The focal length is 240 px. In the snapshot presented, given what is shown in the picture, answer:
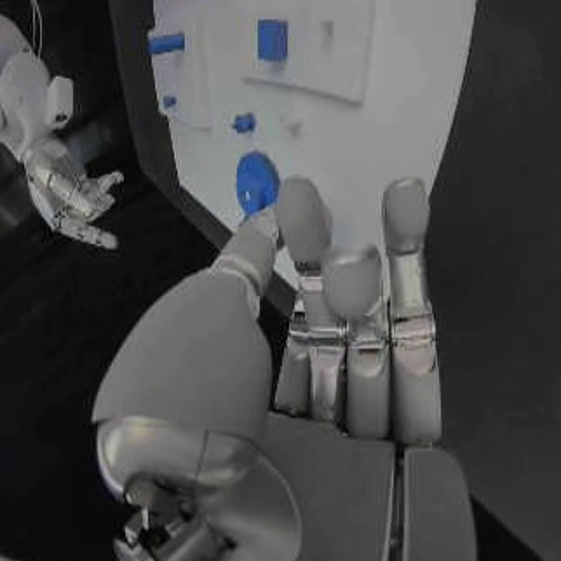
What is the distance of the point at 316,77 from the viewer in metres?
0.13

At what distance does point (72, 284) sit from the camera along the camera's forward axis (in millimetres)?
796

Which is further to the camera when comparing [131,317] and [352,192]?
[131,317]

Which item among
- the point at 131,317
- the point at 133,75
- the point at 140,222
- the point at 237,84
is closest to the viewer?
the point at 237,84

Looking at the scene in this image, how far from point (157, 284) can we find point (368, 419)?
90.0cm

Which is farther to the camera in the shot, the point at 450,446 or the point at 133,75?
the point at 133,75

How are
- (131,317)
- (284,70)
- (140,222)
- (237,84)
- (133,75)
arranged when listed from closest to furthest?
1. (284,70)
2. (237,84)
3. (133,75)
4. (131,317)
5. (140,222)

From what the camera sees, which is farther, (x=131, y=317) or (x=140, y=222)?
(x=140, y=222)

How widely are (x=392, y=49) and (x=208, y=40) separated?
0.18 metres

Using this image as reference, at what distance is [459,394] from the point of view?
15.3cm

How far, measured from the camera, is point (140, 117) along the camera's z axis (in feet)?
1.45

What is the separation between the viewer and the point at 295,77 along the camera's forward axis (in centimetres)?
13.7

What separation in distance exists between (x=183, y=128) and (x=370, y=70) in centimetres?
27.2

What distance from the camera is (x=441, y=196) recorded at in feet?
0.38

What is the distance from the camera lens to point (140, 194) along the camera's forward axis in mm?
1225

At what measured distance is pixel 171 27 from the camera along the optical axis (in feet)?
0.63

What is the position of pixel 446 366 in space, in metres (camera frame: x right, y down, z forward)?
(0.131, 0.054, 0.155)

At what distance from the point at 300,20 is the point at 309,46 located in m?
0.02

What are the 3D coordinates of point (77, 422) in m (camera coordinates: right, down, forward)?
(-0.584, 0.334, 0.477)

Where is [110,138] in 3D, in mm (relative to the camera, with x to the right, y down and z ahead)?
(-817, -557, 879)

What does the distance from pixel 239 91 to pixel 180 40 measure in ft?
0.30

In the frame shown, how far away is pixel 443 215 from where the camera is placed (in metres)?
0.12

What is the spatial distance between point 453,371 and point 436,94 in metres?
0.16
